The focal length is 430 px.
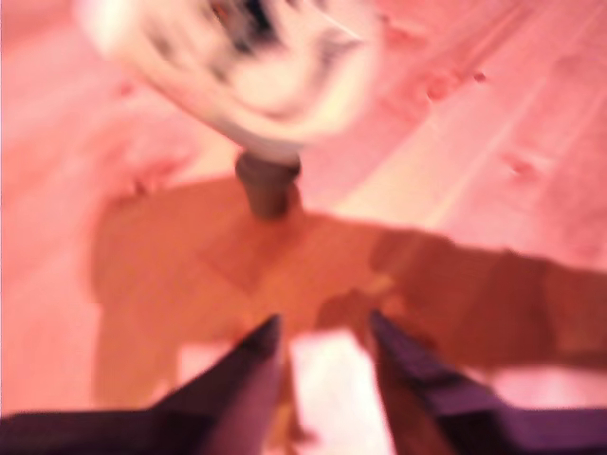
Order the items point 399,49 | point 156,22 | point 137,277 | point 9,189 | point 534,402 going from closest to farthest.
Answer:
point 156,22
point 534,402
point 137,277
point 9,189
point 399,49

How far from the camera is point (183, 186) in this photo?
26.9cm

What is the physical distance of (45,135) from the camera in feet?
0.94

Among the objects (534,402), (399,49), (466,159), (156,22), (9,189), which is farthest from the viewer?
(399,49)

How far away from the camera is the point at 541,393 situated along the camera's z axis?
207mm

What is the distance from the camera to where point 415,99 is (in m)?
0.34

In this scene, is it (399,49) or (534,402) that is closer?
(534,402)

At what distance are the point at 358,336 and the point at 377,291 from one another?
0.094 ft

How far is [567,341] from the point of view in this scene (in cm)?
22.4

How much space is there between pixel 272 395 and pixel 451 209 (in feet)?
0.63

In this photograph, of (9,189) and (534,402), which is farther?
(9,189)

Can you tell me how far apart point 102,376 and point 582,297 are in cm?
25.2

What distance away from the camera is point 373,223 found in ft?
0.86

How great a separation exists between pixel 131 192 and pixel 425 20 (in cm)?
31.4

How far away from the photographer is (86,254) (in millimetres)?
237

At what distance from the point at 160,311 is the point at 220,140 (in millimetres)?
129

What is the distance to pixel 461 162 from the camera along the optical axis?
0.973 feet

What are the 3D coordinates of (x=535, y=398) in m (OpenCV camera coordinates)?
(0.106, 0.078, 0.206)

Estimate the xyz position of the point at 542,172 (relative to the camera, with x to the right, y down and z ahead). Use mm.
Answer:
(157, -43, 296)

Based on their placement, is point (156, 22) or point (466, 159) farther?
point (466, 159)

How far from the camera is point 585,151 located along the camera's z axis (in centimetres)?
31.1

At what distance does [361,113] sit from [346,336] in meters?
0.18

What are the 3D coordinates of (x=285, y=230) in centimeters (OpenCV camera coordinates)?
(-1.7, -0.3, 25.4)
